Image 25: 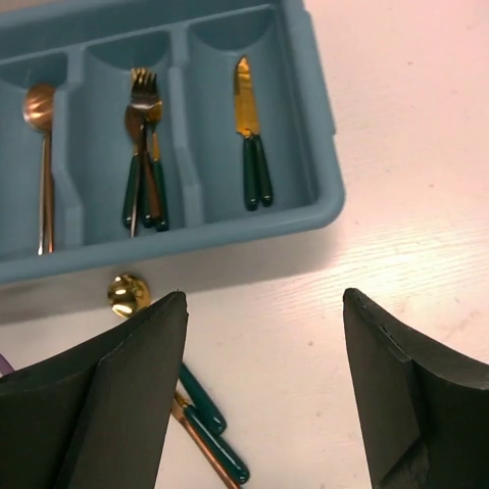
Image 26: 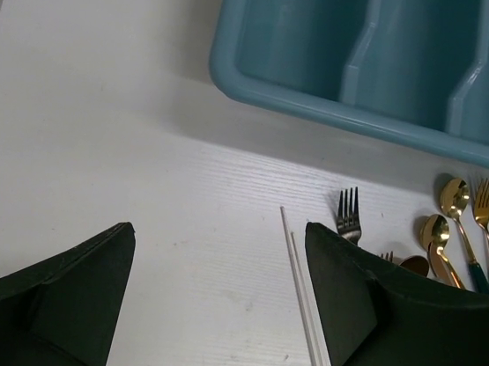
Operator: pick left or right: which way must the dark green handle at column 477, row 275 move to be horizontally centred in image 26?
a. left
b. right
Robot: a. left
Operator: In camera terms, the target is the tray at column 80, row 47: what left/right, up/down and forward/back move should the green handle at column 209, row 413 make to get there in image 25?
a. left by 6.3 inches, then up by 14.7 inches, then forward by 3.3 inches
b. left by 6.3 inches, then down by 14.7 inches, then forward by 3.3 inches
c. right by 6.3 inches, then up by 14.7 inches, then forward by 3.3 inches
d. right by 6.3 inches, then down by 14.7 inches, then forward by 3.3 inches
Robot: a. left by 6.3 inches, then up by 14.7 inches, then forward by 3.3 inches
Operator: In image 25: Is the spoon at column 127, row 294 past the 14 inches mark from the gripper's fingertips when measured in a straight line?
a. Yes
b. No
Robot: b. No
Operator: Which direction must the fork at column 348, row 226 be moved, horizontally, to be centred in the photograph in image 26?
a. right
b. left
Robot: b. left
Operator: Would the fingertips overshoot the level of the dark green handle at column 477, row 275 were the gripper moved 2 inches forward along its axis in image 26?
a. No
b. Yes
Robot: a. No
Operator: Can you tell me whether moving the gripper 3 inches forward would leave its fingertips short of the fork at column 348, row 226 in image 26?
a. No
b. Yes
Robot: b. Yes
